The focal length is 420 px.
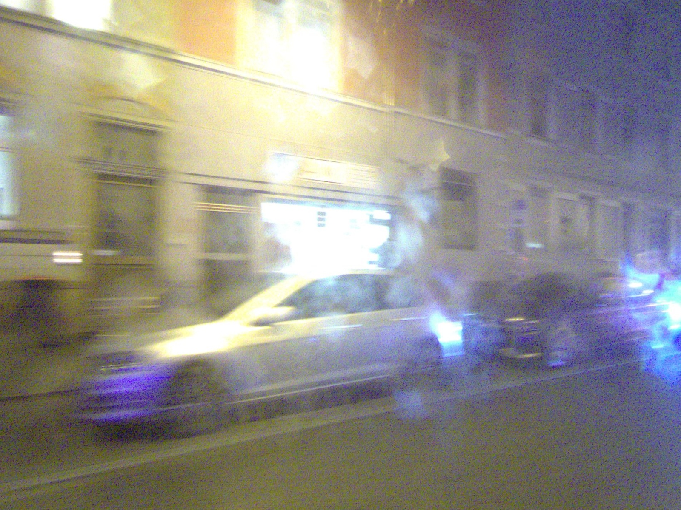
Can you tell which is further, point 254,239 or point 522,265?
point 522,265

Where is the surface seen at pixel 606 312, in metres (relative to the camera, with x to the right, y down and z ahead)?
(4.33, 0.89, 6.56)

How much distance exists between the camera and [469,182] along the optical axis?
11660mm

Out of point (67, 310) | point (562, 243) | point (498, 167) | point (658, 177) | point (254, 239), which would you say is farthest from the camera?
point (658, 177)

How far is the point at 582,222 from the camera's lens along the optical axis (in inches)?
567

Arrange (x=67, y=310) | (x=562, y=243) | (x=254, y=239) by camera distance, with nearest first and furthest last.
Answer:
1. (x=67, y=310)
2. (x=254, y=239)
3. (x=562, y=243)

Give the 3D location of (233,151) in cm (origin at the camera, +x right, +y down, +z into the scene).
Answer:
(-212, -201, 855)

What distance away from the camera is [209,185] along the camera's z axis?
8.51 meters

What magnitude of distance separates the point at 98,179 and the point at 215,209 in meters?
2.02

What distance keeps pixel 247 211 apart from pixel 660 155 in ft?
57.6

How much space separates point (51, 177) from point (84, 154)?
611mm

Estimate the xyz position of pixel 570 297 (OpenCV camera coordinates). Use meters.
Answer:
(3.62, 0.64, 6.38)

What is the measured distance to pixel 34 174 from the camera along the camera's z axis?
23.4ft

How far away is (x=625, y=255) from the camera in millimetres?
15814

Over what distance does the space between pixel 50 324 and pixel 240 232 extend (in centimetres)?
356

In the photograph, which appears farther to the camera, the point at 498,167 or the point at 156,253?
the point at 498,167

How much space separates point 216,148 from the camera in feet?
27.6

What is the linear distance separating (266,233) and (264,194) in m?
0.80

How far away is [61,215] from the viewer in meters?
7.32

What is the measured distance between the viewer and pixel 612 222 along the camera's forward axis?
49.1ft

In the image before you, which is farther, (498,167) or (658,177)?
(658,177)

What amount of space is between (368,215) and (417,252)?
158cm

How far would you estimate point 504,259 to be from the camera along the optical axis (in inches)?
477
